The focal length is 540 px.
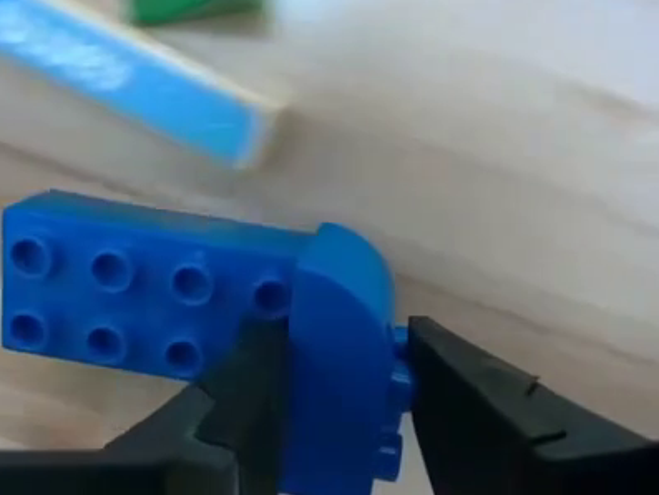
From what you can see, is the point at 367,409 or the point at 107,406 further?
the point at 107,406

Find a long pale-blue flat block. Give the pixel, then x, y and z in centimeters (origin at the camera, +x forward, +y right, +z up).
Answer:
[65, 52], at (9.7, -4.9, 3.6)

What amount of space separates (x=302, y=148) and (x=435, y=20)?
39mm

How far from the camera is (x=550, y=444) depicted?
0.062 metres

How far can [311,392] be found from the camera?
103 millimetres

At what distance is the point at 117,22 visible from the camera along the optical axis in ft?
0.373

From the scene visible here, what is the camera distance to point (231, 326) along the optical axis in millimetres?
108

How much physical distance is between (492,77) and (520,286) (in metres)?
0.050

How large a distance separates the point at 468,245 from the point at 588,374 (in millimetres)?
49

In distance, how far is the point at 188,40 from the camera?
11.6 centimetres

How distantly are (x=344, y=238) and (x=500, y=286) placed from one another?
4.3 cm

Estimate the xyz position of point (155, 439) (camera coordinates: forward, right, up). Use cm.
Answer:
(6.0, -2.0, -2.2)

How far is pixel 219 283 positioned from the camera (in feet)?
0.343

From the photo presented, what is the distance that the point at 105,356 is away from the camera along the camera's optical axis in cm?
10.9

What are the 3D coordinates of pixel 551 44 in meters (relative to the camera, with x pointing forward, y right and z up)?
(0.120, 0.048, 0.044)

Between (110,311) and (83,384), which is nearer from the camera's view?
(110,311)

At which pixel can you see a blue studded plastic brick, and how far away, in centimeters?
(190,301), 10.3 centimeters

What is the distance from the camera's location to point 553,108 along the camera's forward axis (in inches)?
4.87

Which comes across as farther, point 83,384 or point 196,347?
point 83,384
